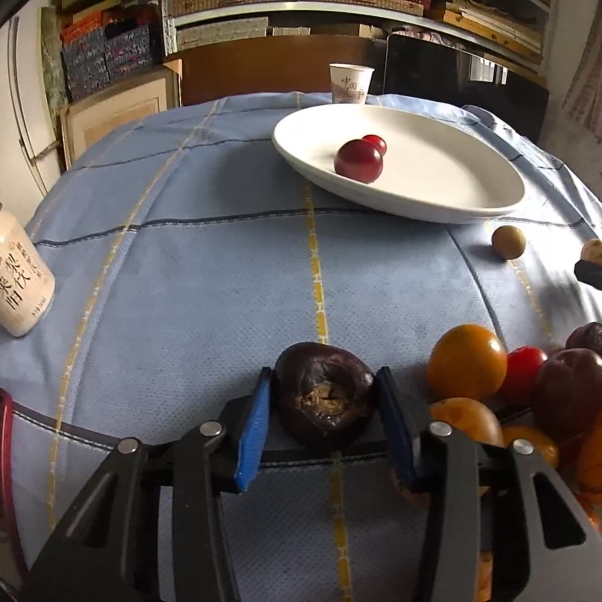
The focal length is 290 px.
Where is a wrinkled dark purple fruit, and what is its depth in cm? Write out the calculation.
Position in the image: (324, 398)
Opposite edges: (273, 385), (373, 410)
Apparent size = √((373 - 273)² + (410 - 385)²) = 103 px
Physical size ≈ 4.1 cm
Distance = focal length · physical size / apparent size = 290 · 4.1 / 103 = 11.5 cm
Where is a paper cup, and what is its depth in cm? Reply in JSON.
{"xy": [350, 80], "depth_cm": 34.0}
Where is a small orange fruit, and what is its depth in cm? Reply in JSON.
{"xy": [466, 364], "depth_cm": 10.8}
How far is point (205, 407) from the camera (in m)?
0.12
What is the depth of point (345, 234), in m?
0.19
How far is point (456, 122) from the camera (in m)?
0.44
